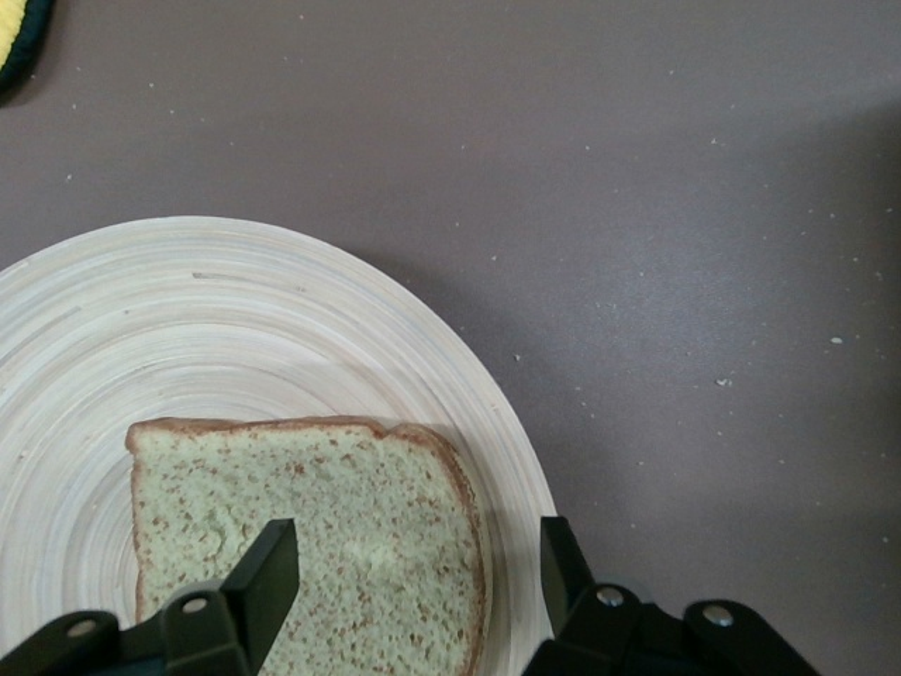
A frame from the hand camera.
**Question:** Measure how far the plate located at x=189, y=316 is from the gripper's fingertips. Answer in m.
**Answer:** 0.137

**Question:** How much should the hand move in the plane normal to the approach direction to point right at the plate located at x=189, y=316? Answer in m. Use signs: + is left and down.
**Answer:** [0.099, -0.062]

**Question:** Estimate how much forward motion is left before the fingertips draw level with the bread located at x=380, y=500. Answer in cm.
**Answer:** 2.9

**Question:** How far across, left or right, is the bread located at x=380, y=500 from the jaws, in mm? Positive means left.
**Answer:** 15

